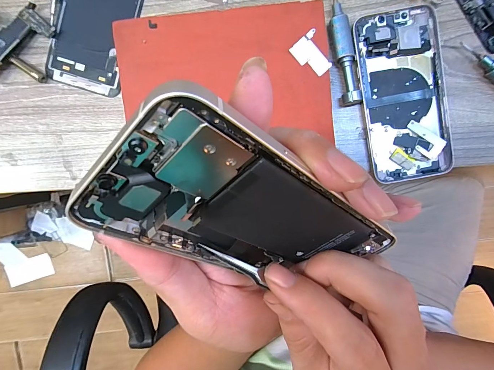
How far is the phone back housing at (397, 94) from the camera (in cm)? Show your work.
Endpoints: (392, 11), (415, 179)
True span ~ 15.1 cm
Span in the image = sqrt((415 - 392)**2 + (179 - 11)**2) = 170 px
Focal length ~ 280 px
Depth = focal length * true span / span in the image = 280 * 15.1 / 170 = 24.9 cm
